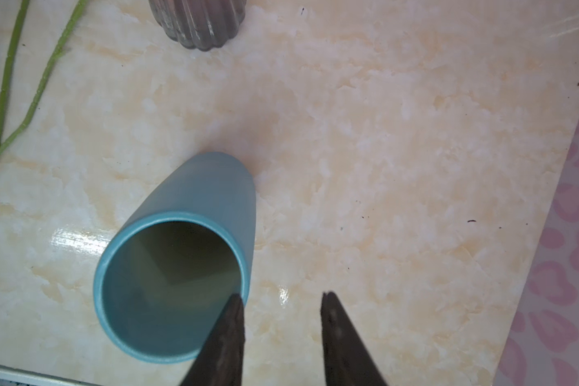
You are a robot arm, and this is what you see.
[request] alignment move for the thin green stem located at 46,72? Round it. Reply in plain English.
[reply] The horizontal and vertical correction to target the thin green stem located at 46,72 is 0.26 meters left and 0.03 meters up.
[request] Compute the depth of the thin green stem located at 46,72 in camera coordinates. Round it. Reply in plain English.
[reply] The thin green stem located at 46,72 is at a depth of 0.30 meters.
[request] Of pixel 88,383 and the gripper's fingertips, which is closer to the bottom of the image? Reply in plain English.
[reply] Pixel 88,383 is nearer the bottom of the image than the gripper's fingertips.
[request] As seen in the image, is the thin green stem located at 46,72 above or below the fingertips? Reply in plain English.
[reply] The thin green stem located at 46,72 appears above the fingertips in the image.
